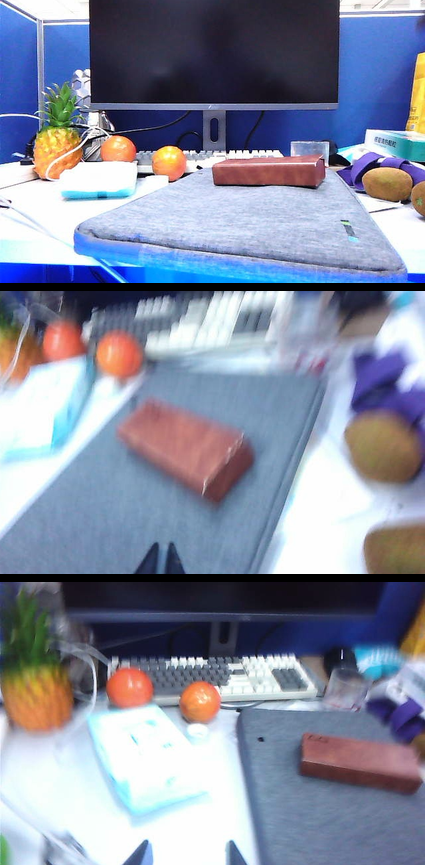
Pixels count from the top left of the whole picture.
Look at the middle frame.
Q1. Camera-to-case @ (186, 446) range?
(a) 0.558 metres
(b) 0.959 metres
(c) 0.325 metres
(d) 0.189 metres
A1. c

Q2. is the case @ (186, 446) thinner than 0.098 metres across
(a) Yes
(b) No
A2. a

